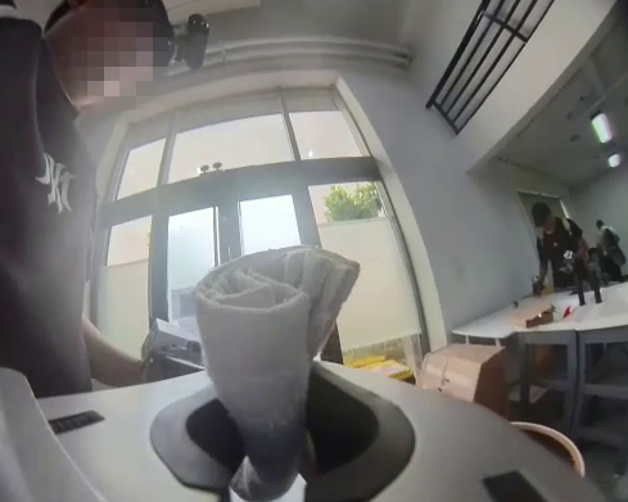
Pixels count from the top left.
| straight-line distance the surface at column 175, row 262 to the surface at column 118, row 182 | 1.82 metres |
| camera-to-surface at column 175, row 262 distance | 1.69 metres |
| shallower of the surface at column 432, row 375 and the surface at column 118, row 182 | The surface at column 432, row 375 |
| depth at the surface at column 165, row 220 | 1.79 metres |
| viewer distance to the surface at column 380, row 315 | 1.84 metres |
